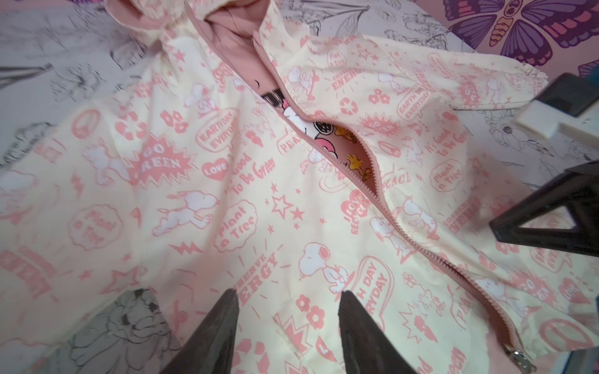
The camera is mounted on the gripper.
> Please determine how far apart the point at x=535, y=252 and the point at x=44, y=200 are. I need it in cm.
Approximately 51.1cm
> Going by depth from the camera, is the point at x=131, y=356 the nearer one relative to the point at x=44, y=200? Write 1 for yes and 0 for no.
1
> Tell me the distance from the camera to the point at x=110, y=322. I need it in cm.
Approximately 16.2cm
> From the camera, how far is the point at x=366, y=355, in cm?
Approximately 6.5cm
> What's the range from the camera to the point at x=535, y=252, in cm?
Approximately 25.0cm
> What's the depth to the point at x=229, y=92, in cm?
Approximately 27.2cm
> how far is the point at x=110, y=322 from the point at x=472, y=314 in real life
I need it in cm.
Approximately 31.9cm
